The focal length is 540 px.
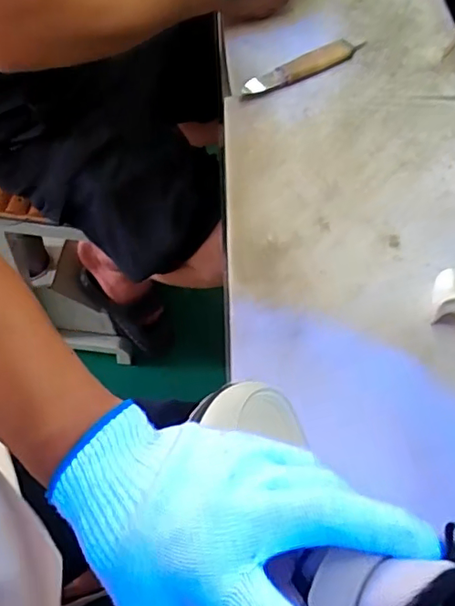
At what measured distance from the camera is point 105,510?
27.8cm

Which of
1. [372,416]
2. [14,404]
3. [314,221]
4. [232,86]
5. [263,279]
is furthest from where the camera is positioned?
[232,86]

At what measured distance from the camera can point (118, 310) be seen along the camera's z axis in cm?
113.7

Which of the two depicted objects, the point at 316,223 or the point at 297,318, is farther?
the point at 316,223

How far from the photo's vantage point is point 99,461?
0.29m

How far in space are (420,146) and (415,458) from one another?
348 mm

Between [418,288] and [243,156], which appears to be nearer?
[418,288]

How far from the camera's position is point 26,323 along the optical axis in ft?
1.02

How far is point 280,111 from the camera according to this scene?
62.2 centimetres

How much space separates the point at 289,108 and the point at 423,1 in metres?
0.31

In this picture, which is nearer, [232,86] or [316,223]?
[316,223]

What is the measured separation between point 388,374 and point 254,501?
0.756 ft

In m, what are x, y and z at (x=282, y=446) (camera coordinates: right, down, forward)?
(0.029, 0.078, 0.293)

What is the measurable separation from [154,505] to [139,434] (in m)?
0.05

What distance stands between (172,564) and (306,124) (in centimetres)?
49.8

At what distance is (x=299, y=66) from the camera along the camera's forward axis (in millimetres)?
652

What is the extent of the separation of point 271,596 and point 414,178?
0.47m

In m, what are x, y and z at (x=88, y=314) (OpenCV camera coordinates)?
(-0.293, 0.025, 1.130)

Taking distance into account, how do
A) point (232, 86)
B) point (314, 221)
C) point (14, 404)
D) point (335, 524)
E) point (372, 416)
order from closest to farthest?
1. point (335, 524)
2. point (14, 404)
3. point (372, 416)
4. point (314, 221)
5. point (232, 86)

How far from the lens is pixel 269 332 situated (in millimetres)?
462

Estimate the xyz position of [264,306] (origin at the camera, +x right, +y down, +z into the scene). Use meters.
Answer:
(0.032, 0.003, 0.472)

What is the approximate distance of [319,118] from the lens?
2.025 ft

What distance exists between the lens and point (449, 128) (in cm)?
62.2
